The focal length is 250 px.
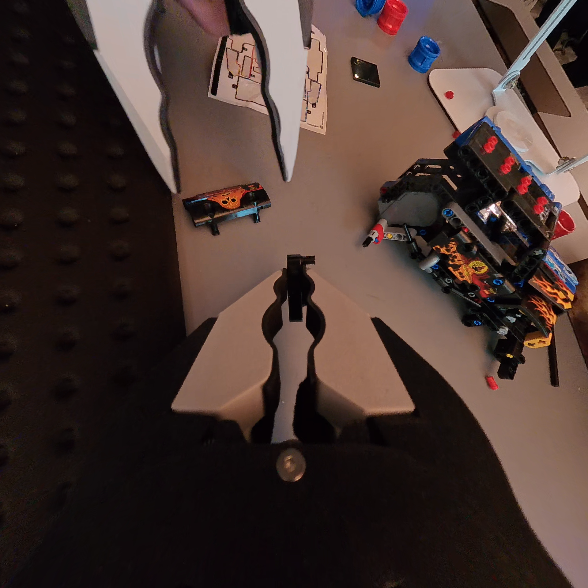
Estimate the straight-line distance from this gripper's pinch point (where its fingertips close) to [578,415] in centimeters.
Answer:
29.9

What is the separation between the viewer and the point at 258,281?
0.574 feet

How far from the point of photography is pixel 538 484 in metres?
0.193

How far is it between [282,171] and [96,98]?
125 mm

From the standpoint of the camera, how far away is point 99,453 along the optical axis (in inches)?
2.18

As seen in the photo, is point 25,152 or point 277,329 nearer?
point 277,329

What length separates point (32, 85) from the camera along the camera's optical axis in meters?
0.147

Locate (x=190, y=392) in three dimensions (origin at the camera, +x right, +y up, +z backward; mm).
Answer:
(-28, -27, -67)

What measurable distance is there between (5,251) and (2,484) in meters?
0.102

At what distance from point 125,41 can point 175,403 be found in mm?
149

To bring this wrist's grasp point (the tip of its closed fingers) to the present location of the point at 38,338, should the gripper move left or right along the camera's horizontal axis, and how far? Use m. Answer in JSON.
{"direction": "left", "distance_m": 0.120}

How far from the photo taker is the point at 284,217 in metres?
0.196

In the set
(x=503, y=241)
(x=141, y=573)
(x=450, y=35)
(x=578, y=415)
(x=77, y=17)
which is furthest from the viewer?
(x=450, y=35)

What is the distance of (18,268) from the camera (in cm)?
12.0

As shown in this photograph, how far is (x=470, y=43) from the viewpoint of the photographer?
37.4cm

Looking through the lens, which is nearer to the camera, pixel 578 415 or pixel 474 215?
pixel 474 215

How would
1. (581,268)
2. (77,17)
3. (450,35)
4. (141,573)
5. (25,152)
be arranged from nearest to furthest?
(141,573) < (77,17) < (25,152) < (581,268) < (450,35)

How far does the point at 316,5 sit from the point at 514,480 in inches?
19.98

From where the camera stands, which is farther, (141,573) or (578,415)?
(578,415)

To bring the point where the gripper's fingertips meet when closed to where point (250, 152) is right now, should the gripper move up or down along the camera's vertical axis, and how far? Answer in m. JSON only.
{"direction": "up", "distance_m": 0.102}

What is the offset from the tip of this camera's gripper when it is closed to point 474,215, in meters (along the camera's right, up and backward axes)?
(0.120, 0.038, -0.012)

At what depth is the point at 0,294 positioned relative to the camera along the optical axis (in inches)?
4.55

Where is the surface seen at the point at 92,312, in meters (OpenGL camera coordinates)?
(-0.101, -0.009, -0.124)

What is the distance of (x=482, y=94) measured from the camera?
33.3 centimetres

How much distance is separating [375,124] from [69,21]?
0.254 metres

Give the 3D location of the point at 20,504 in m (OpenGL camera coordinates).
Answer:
(-0.110, -0.084, -0.099)
